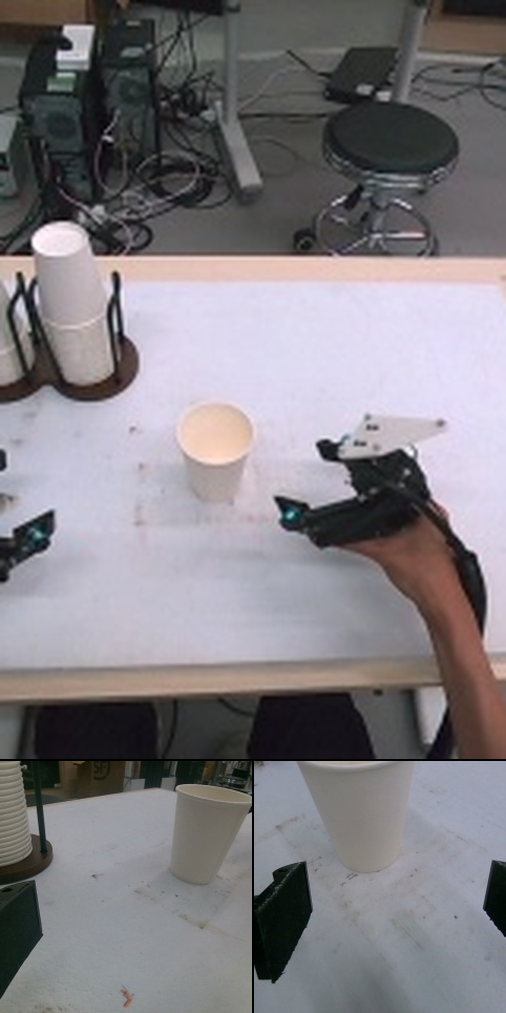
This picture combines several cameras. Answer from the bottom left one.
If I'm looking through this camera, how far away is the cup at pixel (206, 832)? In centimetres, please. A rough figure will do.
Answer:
21 cm
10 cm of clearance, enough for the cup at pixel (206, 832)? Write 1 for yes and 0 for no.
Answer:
1
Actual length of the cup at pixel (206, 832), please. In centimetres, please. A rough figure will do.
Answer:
11 cm
